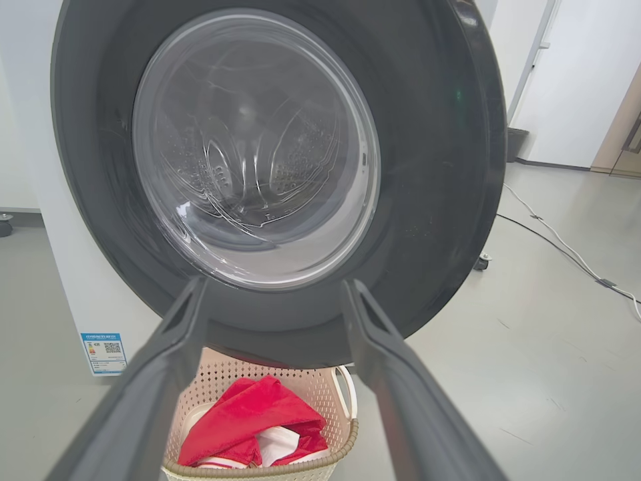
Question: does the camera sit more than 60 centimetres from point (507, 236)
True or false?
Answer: True

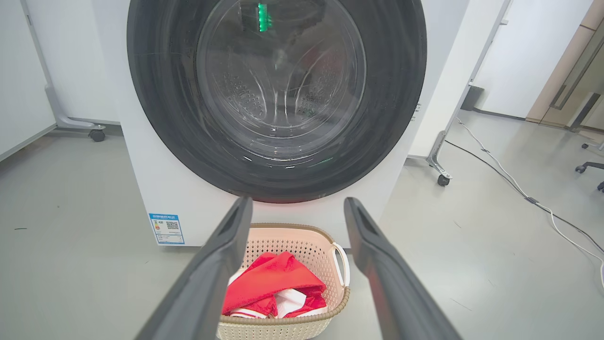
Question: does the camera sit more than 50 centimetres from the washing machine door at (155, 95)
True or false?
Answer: False

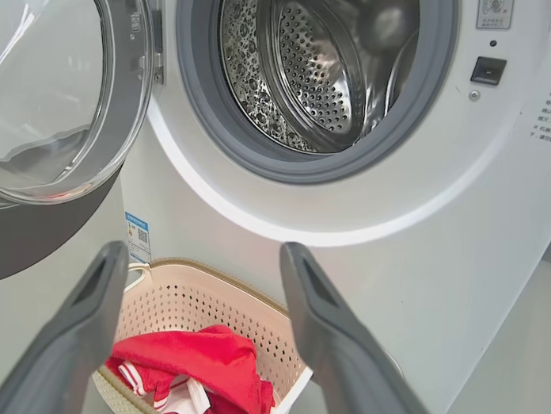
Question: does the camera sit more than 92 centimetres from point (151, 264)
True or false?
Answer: False

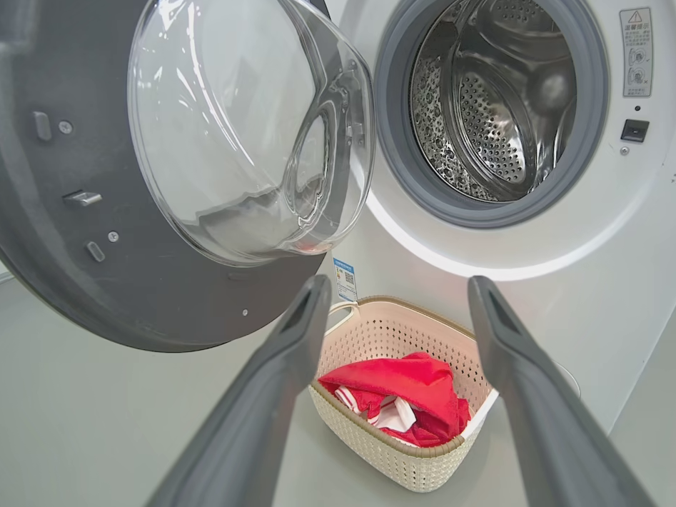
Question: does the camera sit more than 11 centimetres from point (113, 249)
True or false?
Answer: True

